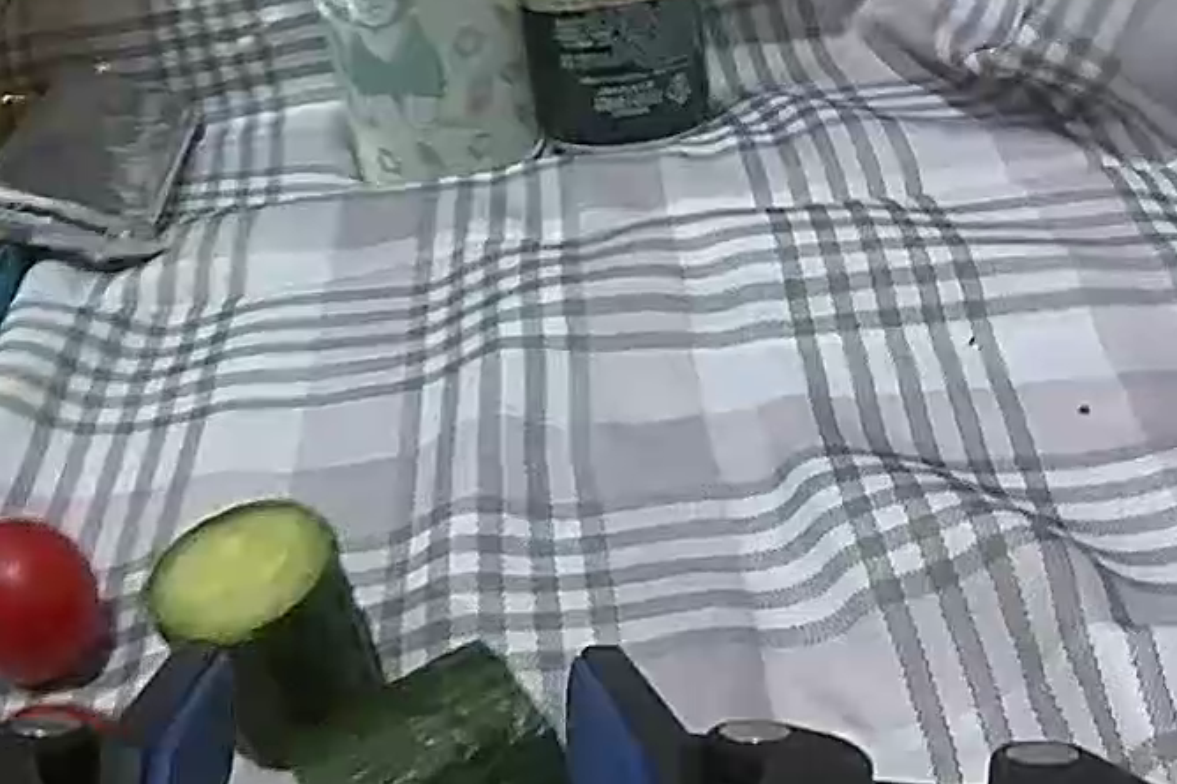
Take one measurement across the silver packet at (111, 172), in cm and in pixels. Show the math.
Actual span ≈ 5.7 cm
Endpoints: (8, 139), (170, 191)
Span in the image = sqrt((170 - 8)^2 + (191 - 139)^2) = 170 px
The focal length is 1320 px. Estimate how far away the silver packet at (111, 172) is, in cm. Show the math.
Depth = focal length * actual span / span in the image = 1320 * 5.7 / 170 = 44.3 cm
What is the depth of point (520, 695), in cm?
19.8
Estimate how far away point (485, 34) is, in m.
0.401
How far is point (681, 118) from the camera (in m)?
0.410
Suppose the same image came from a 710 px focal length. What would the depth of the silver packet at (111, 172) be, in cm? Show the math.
Depth = focal length * actual span / span in the image = 710 * 5.7 / 170 = 23.8 cm
